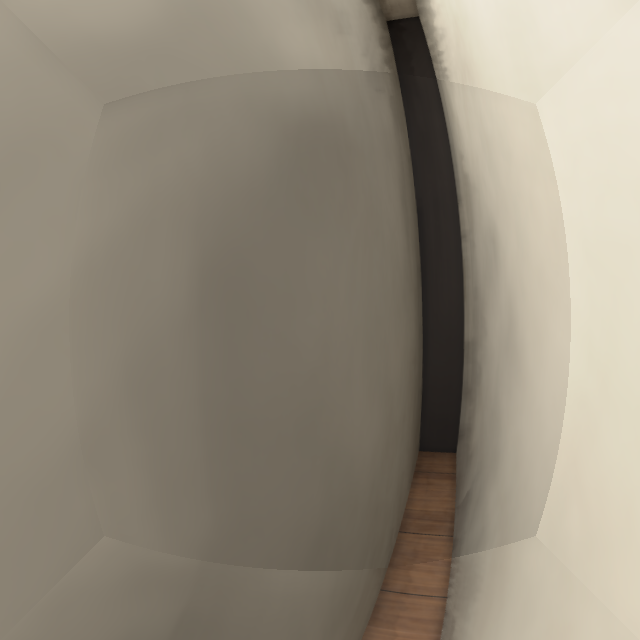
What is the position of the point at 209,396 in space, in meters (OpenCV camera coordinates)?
(-0.054, 0.037, 0.146)

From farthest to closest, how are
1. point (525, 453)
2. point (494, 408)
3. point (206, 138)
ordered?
point (494, 408) > point (525, 453) > point (206, 138)

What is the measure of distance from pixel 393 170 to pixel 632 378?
0.77 m

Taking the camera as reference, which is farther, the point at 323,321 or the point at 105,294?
the point at 323,321

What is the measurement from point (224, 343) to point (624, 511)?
0.700ft

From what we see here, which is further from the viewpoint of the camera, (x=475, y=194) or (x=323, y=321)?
(x=475, y=194)

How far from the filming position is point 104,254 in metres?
0.09

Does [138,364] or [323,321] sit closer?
[138,364]

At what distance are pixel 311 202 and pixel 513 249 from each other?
26.4 centimetres

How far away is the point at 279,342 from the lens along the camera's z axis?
21.1 cm

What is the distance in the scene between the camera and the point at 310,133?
25.9 centimetres

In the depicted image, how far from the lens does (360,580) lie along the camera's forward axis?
1.471ft

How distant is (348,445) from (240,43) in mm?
399

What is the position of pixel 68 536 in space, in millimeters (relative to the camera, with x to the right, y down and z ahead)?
(-86, 74, 67)

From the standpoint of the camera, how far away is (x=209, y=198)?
0.474 ft

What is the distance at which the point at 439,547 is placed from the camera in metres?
0.83

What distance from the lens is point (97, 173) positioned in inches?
3.38

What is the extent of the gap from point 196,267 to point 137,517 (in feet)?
0.37

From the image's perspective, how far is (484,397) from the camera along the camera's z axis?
0.62 meters

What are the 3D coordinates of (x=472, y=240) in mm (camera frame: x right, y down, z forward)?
(447, -233, 844)

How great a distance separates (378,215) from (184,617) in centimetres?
56.8

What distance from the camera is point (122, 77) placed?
0.09 metres

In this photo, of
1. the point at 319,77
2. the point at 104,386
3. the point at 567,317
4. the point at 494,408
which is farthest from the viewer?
the point at 494,408
